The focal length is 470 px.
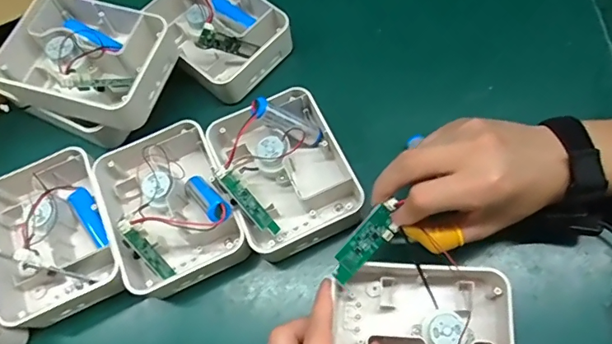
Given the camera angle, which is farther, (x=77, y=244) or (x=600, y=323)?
(x=77, y=244)

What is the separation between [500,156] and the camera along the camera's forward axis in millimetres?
286

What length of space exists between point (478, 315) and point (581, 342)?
88mm

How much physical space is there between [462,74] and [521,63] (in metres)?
0.12

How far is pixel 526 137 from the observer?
0.31m

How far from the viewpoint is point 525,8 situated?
56.8 cm

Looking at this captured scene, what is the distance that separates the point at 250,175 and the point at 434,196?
182 mm

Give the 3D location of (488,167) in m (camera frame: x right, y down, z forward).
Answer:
(0.111, -0.003, 0.279)

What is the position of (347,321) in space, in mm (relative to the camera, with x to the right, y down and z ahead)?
(33, 118, 368)

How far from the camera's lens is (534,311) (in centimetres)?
37.3

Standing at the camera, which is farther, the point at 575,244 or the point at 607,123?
the point at 575,244

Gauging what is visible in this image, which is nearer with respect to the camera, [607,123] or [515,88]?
[607,123]

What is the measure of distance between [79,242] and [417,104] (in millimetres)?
659

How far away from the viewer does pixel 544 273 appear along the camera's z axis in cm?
37.5

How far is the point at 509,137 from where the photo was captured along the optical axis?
11.76 inches

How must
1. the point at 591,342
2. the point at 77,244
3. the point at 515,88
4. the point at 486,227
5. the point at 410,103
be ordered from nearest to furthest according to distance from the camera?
the point at 486,227, the point at 591,342, the point at 77,244, the point at 515,88, the point at 410,103

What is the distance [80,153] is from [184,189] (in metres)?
0.09

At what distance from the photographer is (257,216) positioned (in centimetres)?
37.4

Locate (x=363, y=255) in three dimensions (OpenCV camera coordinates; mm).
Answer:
(41, 60, 334)

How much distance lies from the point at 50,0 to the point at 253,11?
18.3 cm

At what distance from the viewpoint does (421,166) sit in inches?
11.73

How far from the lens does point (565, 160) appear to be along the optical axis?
1.005 ft

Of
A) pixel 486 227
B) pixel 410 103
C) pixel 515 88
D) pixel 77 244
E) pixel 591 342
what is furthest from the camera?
pixel 410 103
